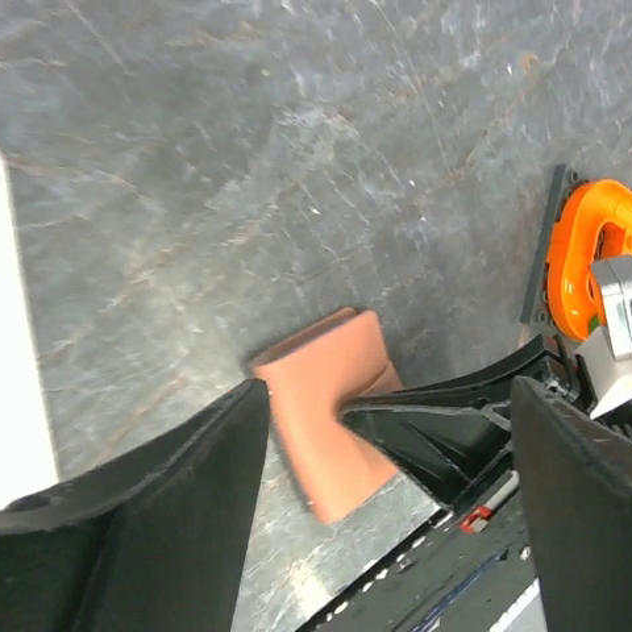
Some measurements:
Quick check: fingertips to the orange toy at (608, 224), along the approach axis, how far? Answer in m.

about 0.258 m

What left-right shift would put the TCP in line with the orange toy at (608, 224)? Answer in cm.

17.2 cm right

